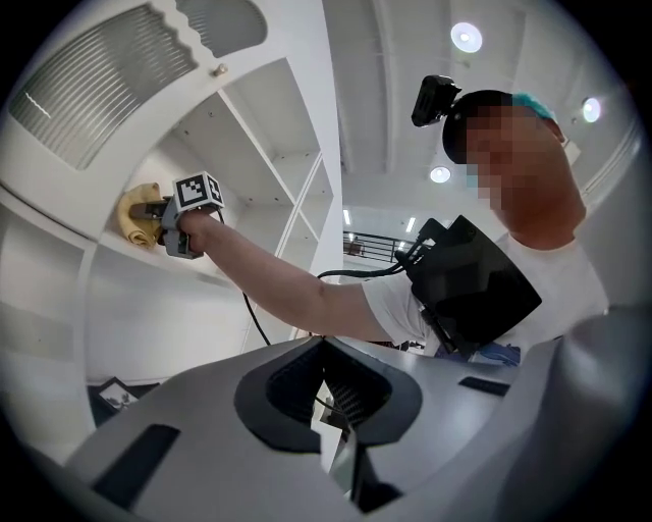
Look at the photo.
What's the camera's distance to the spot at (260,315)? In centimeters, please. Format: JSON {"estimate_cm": 73.0}
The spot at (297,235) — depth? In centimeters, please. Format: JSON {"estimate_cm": 76.0}
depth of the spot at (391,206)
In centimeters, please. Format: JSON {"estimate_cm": 478.4}
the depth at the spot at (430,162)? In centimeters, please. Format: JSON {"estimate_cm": 338.1}
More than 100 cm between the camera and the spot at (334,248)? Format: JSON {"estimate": true}
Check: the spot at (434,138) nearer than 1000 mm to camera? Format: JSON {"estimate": false}
